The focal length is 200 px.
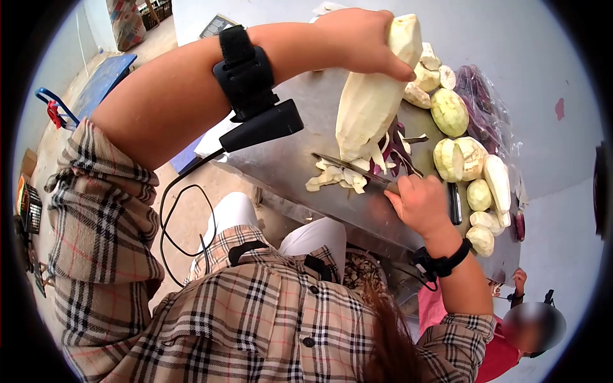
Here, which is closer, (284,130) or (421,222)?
(284,130)

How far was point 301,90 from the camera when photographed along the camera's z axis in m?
0.324

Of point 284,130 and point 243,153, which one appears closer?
point 284,130

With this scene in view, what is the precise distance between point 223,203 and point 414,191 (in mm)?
537

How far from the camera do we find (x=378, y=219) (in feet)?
1.023

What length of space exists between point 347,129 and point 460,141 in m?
0.387

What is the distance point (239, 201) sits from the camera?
0.587 m

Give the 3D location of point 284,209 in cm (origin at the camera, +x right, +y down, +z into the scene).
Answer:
(-11.4, 8.1, 85.6)

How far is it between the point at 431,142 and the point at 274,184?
1.326 ft

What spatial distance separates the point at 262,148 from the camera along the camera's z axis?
274mm

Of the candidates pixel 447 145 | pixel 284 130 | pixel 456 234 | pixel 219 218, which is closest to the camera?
pixel 284 130

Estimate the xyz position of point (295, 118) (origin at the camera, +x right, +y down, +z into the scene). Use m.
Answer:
(-0.013, -0.061, 0.155)

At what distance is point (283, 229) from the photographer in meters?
1.026

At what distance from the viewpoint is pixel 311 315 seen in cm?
18.8

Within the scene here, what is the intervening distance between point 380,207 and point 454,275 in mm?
180

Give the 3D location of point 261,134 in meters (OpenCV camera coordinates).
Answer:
(-0.040, -0.046, 0.152)

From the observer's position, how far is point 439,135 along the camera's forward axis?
1.472ft

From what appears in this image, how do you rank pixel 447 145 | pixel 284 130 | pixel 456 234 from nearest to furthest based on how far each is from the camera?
pixel 284 130
pixel 456 234
pixel 447 145

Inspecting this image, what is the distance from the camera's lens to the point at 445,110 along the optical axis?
391 millimetres

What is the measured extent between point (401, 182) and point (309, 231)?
39.8 centimetres

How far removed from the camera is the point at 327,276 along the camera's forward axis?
34.2cm

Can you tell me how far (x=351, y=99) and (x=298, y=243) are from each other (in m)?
0.480

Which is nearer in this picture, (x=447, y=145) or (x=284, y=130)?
(x=284, y=130)
